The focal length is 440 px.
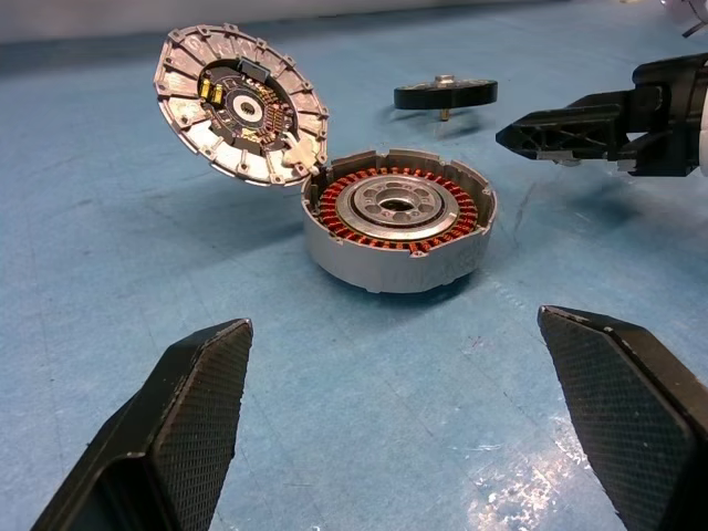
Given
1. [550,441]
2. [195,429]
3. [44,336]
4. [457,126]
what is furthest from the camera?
[457,126]

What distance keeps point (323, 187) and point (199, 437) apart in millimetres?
176

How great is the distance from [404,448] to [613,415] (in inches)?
3.58

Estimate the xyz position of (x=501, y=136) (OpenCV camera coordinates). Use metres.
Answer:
(0.097, -0.087, 0.286)

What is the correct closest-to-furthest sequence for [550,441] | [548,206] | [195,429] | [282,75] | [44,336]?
1. [195,429]
2. [550,441]
3. [44,336]
4. [282,75]
5. [548,206]

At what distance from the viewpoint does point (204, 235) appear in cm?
23.7

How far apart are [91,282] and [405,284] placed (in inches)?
5.88

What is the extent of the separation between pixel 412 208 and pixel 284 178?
0.211 feet

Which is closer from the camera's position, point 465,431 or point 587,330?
point 587,330

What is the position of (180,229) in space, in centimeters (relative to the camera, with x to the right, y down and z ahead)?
(-9.7, -2.1, 24.0)

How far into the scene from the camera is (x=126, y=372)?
171 millimetres

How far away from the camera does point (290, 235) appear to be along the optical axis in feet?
0.790

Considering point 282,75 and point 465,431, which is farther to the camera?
point 282,75

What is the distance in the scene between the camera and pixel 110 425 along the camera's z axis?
0.065 meters

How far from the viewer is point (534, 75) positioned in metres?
0.480

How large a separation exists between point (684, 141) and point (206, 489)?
26.5 cm

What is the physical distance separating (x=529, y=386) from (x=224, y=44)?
0.213 meters

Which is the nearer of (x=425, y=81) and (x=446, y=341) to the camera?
(x=446, y=341)

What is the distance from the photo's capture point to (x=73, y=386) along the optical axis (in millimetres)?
165

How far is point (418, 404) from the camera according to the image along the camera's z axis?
0.167 m

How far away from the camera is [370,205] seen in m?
0.213

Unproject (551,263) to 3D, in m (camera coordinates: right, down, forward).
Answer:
(0.105, -0.002, 0.233)

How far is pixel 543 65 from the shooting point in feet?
1.667
